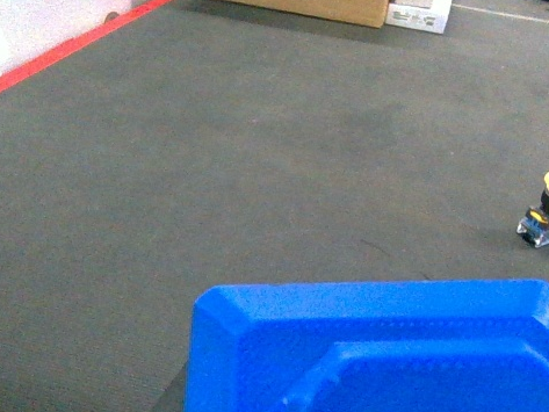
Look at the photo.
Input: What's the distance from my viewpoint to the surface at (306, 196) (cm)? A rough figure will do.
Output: Approximately 55 centimeters
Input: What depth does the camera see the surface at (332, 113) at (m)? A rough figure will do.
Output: Approximately 0.73 meters
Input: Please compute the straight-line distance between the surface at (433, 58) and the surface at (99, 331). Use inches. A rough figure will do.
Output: Approximately 34 inches
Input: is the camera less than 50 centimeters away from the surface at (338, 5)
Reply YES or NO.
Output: NO
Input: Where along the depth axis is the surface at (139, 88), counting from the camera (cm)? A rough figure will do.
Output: Approximately 76 centimeters
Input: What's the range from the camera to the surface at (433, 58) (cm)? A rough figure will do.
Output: Approximately 97 centimeters
